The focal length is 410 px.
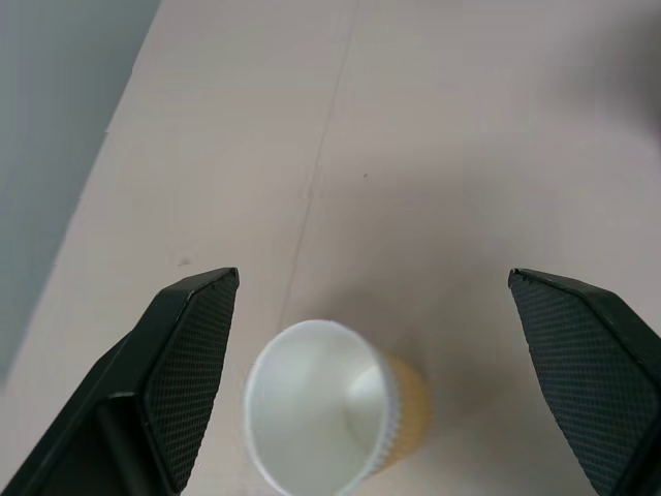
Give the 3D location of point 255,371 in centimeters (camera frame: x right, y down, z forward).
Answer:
(-3.7, 5.9, 19.8)

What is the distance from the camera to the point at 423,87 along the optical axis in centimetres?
31.2

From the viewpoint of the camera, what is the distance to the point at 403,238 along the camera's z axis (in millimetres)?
284

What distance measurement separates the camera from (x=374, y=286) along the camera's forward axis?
0.933 ft

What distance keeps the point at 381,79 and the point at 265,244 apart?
6.73 inches

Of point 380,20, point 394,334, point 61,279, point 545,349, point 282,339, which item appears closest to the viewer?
point 545,349

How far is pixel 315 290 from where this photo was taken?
1.019 ft

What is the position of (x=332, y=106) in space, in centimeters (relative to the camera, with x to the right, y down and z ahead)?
(0.1, -12.8, 36.2)

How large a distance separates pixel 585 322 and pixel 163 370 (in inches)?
2.88

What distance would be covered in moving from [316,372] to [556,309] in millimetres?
171

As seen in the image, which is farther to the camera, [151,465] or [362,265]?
[362,265]

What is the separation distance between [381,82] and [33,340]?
1.662ft

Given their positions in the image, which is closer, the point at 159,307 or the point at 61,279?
the point at 159,307

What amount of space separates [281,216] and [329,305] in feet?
0.322

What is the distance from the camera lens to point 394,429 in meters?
0.166

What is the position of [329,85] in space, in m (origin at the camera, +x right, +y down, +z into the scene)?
(-0.001, -0.152, 0.372)

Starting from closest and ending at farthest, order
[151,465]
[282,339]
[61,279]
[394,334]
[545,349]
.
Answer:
[151,465]
[545,349]
[282,339]
[394,334]
[61,279]

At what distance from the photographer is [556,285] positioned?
0.085m

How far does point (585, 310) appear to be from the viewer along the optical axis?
0.074 metres

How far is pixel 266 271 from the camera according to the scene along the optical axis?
34.3 cm

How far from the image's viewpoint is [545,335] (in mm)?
87

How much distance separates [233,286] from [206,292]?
2.2 centimetres
